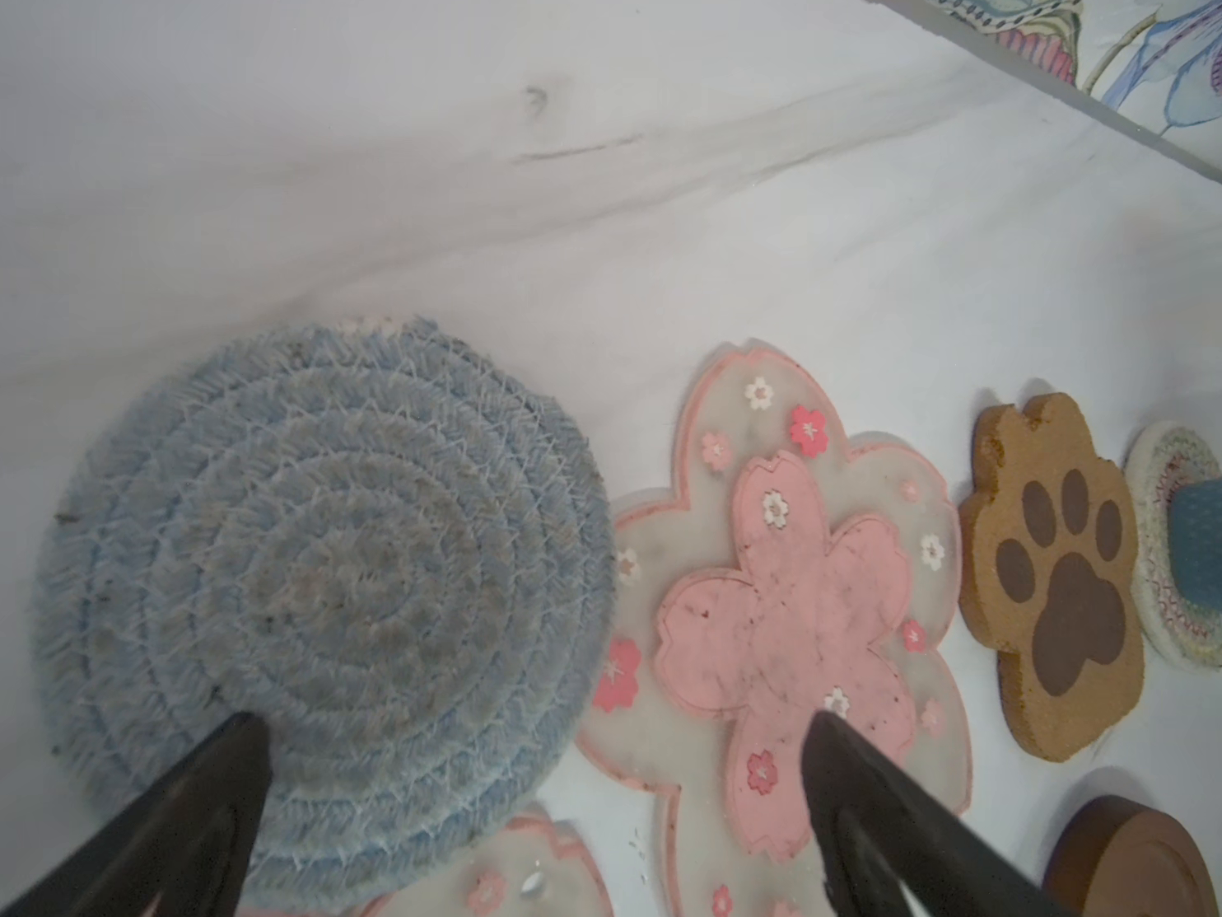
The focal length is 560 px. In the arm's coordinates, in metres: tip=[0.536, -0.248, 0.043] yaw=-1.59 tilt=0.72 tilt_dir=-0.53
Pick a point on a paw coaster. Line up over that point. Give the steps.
Paw coaster: pixel (1046, 516)
Spot straight below the gripper: (478, 704)
Offset right in the picture ≈ 0.221 m
Offset up in the picture ≈ 0.037 m
Picture right, in the arm's axes = (cos(yaw), sin(yaw)) = (cos(-1.59), sin(-1.59)) = (-0.019, -1.000)
Picture up, in the arm's axes = (-sin(yaw), cos(yaw)) = (1.000, -0.019)
Move = offset right × picture right + offset up × picture up = 0.221 × (-0.019, -1.000) + 0.037 × (1.000, -0.019) = (0.033, -0.222) m
Target = tip + move = (0.536, -0.248) + (0.033, -0.222) = (0.569, -0.470) m
Length of the move = √(0.033² + (-0.222)²) = 0.224 m
Lined up before the move (within 0.02 m)? 0.224 ≥ 0.02, so no
